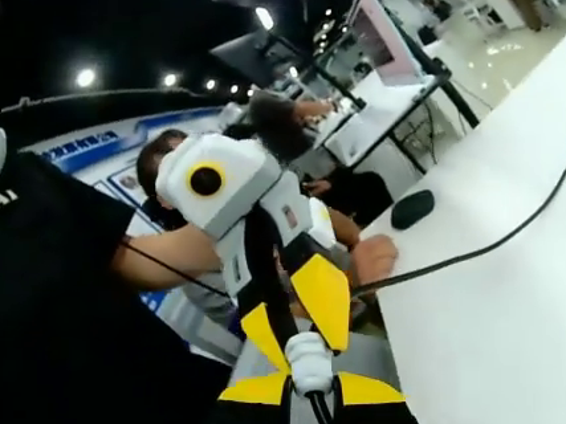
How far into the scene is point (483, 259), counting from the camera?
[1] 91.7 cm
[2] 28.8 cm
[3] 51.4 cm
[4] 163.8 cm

2

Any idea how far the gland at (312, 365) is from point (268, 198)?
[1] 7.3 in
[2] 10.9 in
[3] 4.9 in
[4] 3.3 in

3

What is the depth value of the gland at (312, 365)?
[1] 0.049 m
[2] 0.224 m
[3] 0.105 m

3

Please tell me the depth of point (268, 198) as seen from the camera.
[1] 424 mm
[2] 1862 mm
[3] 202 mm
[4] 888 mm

3

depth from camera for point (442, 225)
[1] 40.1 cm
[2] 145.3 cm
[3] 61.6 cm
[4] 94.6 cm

1

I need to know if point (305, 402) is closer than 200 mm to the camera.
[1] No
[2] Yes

1

